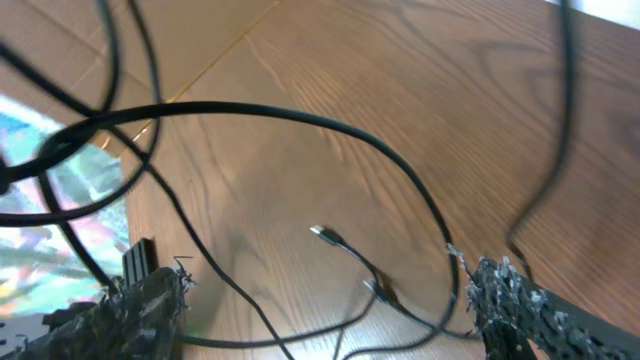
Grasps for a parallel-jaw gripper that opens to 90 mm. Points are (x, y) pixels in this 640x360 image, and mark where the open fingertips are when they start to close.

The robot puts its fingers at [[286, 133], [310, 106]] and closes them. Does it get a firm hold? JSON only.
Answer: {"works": true}

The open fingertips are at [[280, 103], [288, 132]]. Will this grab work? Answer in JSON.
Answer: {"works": true}

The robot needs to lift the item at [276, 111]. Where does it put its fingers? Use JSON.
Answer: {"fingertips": [[300, 128], [309, 109]]}

